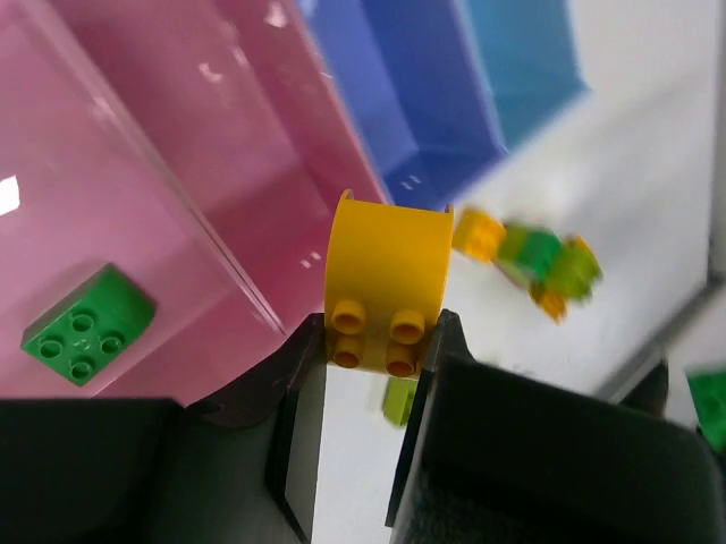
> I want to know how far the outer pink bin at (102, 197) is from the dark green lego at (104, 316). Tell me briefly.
Around 0.055 metres, point to point.
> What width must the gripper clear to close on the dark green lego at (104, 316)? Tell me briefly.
Just about 0.035 metres.
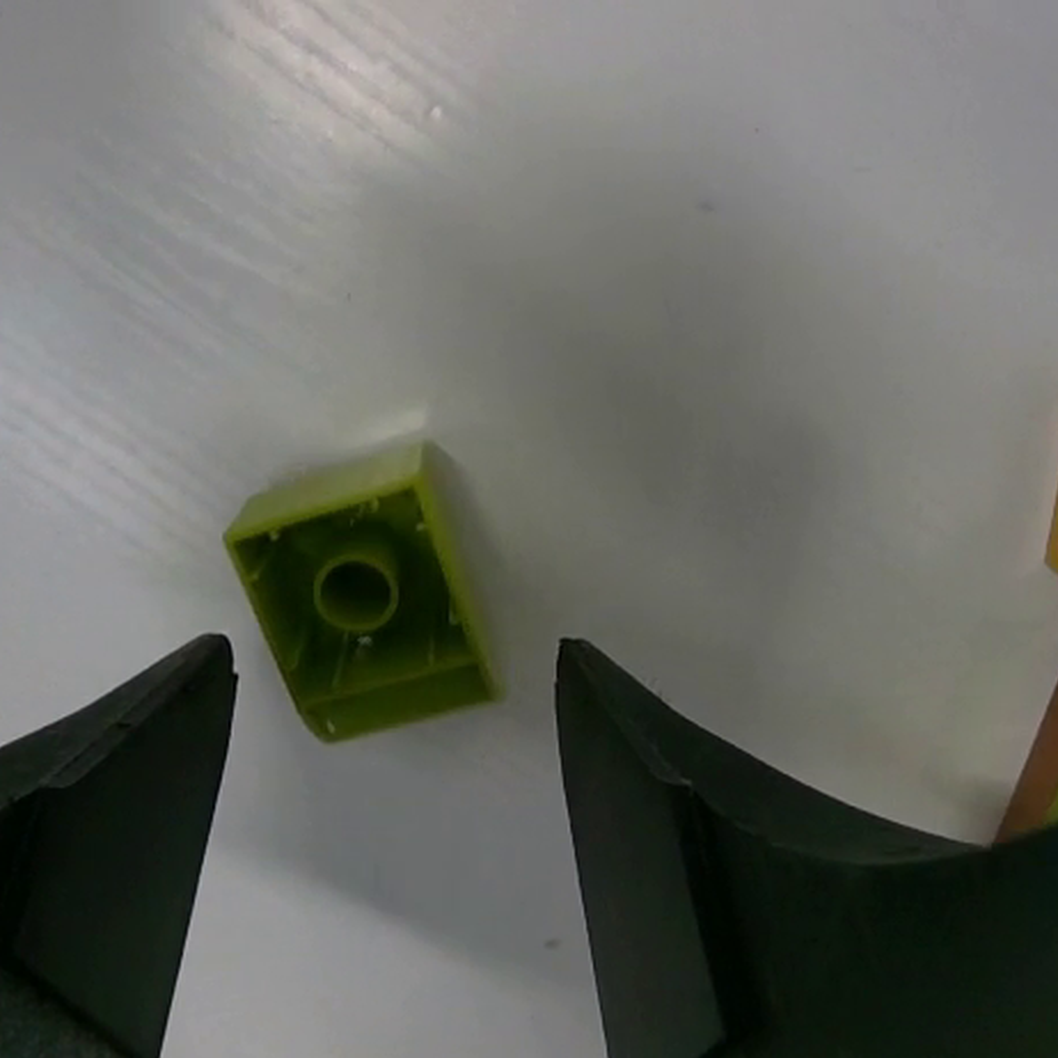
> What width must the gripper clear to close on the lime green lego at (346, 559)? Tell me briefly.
Just about 0.032 metres.
